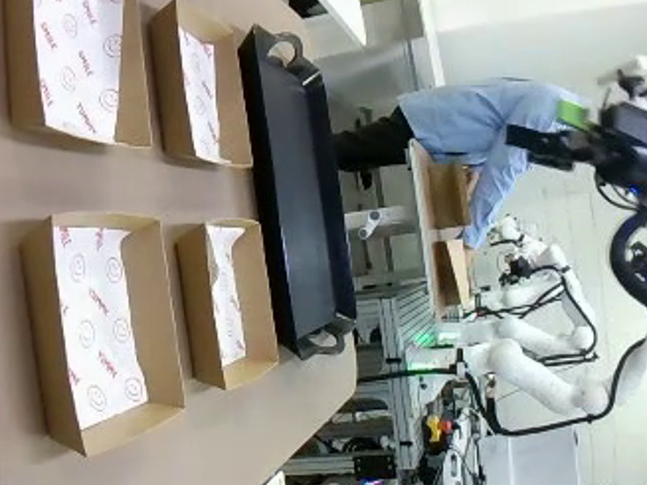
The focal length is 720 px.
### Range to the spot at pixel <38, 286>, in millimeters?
406

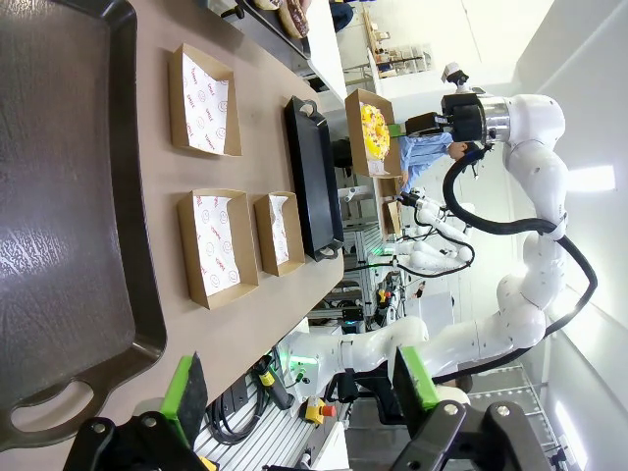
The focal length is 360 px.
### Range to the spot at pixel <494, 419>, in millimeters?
82

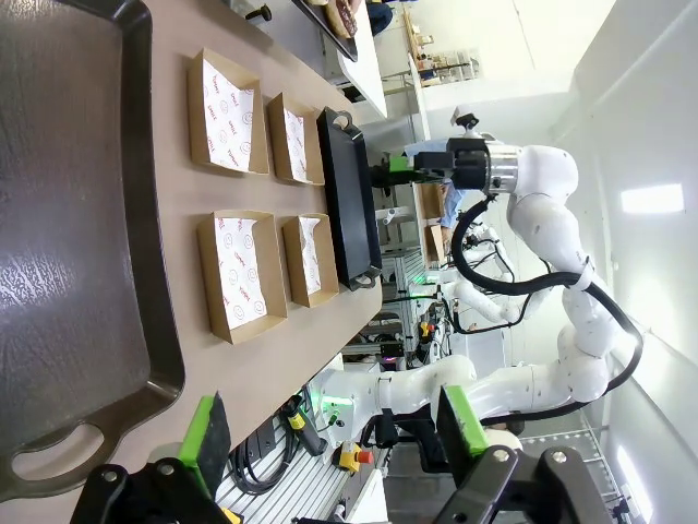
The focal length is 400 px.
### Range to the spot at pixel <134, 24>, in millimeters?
299

